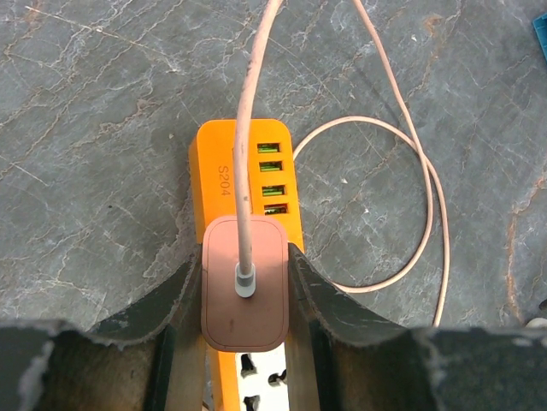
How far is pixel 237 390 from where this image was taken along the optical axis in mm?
169

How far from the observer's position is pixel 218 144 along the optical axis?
178 millimetres

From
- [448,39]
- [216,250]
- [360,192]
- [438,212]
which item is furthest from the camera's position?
[448,39]

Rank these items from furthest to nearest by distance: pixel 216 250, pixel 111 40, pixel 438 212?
pixel 438 212, pixel 111 40, pixel 216 250

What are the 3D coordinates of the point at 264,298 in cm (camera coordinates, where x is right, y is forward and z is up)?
(-0.3, 11.5, -2.9)

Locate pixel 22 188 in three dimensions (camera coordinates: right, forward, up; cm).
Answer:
(-12.3, 17.3, 0.8)

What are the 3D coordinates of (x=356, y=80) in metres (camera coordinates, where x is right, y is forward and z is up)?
(0.055, 0.249, 0.083)

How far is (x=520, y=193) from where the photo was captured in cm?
28.9

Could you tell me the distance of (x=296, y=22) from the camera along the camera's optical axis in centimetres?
23.8

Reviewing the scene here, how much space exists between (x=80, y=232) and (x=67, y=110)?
0.209 ft

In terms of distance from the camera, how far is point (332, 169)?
0.235 metres

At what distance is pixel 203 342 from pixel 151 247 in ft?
0.312

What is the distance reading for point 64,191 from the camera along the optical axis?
0.179 m

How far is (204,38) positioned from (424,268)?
0.661 feet

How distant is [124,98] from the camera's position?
0.195 meters

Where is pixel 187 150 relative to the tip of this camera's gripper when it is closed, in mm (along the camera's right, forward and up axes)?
(-37, 55, 50)

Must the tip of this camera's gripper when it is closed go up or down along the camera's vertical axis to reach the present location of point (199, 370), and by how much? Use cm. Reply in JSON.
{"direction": "down", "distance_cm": 2.6}

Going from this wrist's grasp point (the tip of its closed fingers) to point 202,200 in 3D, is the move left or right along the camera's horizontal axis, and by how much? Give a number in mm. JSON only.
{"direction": "left", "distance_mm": 23}

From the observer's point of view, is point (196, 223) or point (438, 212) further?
point (438, 212)

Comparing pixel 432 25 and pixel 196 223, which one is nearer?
pixel 196 223

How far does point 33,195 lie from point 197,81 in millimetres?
106

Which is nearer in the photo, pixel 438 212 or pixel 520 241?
pixel 438 212

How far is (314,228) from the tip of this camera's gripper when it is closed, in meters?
0.085

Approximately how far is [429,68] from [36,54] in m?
0.252

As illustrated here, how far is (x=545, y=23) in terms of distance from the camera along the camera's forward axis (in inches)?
12.37

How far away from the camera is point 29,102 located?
178mm
